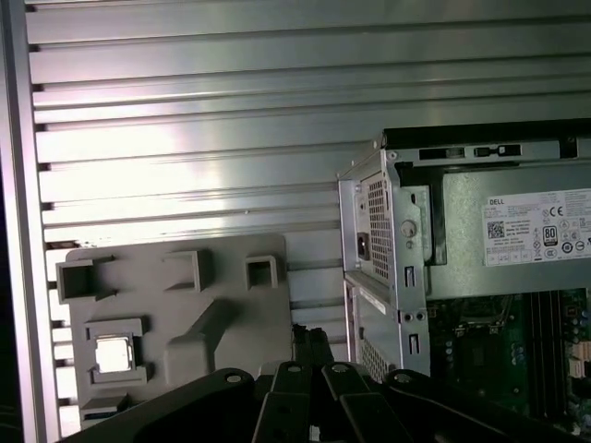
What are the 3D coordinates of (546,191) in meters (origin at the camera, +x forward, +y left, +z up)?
(0.221, -0.154, 0.023)

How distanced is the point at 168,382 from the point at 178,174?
0.21 meters

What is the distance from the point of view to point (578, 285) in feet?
0.73

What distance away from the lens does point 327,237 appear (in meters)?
0.38

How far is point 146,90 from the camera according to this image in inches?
14.48

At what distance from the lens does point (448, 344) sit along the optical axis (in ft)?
1.17

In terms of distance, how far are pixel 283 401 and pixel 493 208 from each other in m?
0.19

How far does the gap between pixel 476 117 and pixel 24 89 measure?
0.46 meters

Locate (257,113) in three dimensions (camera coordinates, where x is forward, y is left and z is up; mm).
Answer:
(371, 37, 117)

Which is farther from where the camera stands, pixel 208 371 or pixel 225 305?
pixel 225 305

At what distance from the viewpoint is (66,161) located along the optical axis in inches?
14.45

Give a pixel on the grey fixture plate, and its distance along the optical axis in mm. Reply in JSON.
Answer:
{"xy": [230, 278], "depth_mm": 367}

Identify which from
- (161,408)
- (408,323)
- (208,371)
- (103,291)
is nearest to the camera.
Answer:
(161,408)

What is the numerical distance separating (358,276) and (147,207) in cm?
22.0

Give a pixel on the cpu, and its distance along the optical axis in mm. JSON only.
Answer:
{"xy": [114, 353], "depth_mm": 350}

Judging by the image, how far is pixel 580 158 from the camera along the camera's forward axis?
8.50 inches

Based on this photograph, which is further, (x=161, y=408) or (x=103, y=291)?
(x=103, y=291)

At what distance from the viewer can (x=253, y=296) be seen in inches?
14.50

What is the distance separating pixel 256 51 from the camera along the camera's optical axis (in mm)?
370
